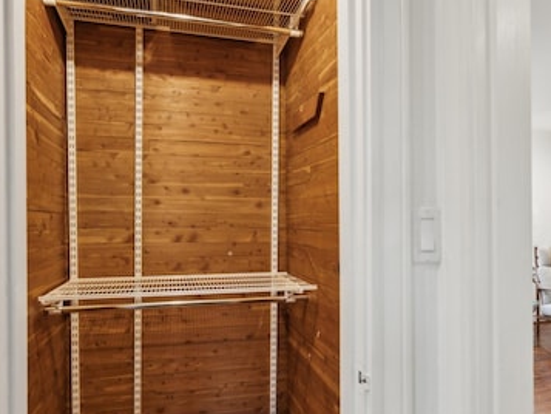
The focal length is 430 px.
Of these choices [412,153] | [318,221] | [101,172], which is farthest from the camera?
[101,172]

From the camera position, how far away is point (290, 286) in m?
1.64

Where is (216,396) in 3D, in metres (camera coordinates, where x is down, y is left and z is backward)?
(0.86, 0.25, -1.97)

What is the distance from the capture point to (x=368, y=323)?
91 cm

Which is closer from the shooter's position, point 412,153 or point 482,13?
point 482,13

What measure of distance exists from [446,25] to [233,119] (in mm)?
1331

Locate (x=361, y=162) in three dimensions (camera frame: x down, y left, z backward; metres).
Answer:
(-0.10, -0.20, -0.94)

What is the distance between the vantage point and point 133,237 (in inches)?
75.6

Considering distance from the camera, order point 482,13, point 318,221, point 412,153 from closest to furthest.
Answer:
point 482,13
point 412,153
point 318,221

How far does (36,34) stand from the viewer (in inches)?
55.3

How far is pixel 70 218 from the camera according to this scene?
184cm

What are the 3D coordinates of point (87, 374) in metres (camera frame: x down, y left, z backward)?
(0.70, 0.77, -1.89)

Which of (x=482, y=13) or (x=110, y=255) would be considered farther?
(x=110, y=255)

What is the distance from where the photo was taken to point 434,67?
0.84 m

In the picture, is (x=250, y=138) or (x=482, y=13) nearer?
(x=482, y=13)

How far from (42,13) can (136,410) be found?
62.1 inches

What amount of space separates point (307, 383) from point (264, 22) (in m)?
1.49

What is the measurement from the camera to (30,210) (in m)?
1.30

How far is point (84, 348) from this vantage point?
1886 millimetres

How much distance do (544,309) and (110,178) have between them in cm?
465

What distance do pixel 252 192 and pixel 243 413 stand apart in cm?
101

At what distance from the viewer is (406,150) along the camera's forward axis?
0.87 m

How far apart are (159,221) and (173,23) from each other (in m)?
0.85
